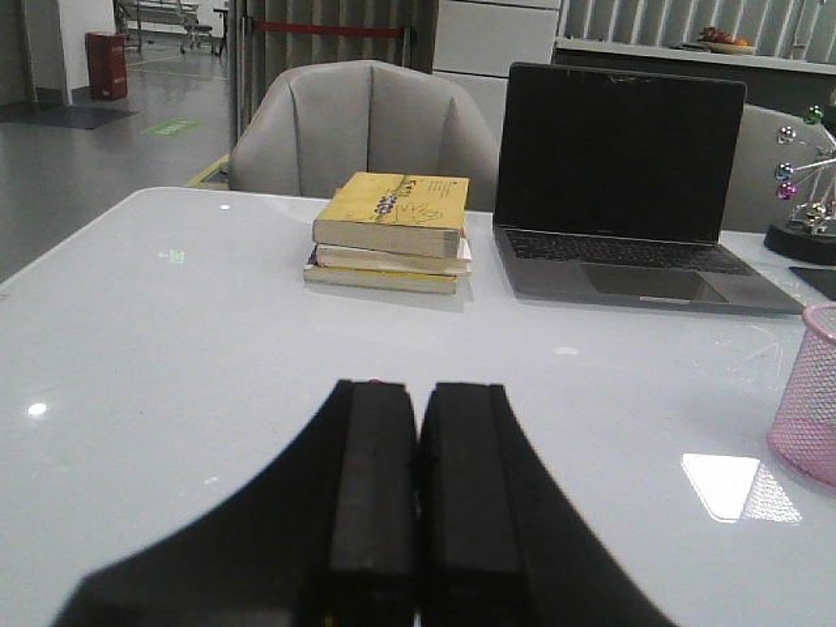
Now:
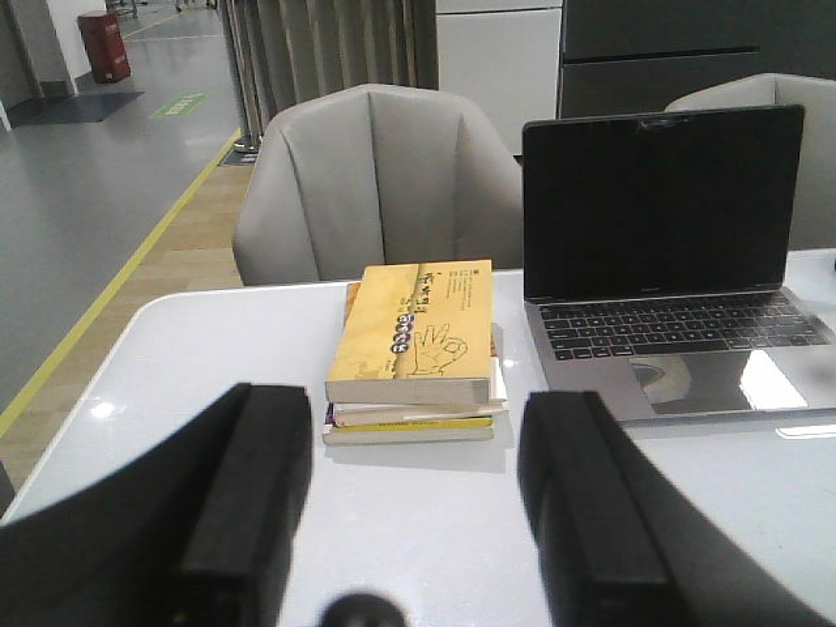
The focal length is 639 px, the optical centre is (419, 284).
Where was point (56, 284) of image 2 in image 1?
[22, 257]
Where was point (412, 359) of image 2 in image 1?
[393, 216]
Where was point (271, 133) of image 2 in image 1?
[278, 85]
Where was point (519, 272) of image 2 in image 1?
[489, 213]
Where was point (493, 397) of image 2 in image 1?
[459, 256]
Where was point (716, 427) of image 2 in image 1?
[649, 310]
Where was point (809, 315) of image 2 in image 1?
[737, 260]
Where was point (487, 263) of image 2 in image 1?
[465, 180]
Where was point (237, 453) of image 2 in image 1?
on the gripper
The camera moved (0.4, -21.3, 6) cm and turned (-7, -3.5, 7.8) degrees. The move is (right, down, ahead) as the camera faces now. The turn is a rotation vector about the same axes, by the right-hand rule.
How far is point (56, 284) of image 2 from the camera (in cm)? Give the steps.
Same point in image 1: (22, 257)
Lens distortion: small
With the camera's turn undone = (22, 257) rotated by (7, 3.5, -7.8) degrees = (66, 231)
Shift in y = 231 - 284 = -53 px
Pixels from centre = 231 - 284 = -53 px
Depth = (focal length * move down - pixels from centre * move ahead) / shift = (639 * (-21.3) - (-53) * 6) / (-53) = (-13610.7 - (-318)) / (-53) = -13292.7 / (-53) = 250.8 cm
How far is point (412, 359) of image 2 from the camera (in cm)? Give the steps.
Same point in image 1: (393, 216)
Lens distortion: small
With the camera's turn undone = (393, 216) rotated by (7, 3.5, -7.8) degrees = (417, 138)
Shift in y = 138 - 359 = -221 px
Pixels from centre = 138 - 284 = -146 px
Depth = (focal length * move down - pixels from centre * move ahead) / shift = (639 * (-21.3) - (-146) * 6) / (-221) = (-13610.7 - (-876)) / (-221) = -12734.7 / (-221) = 57.6 cm
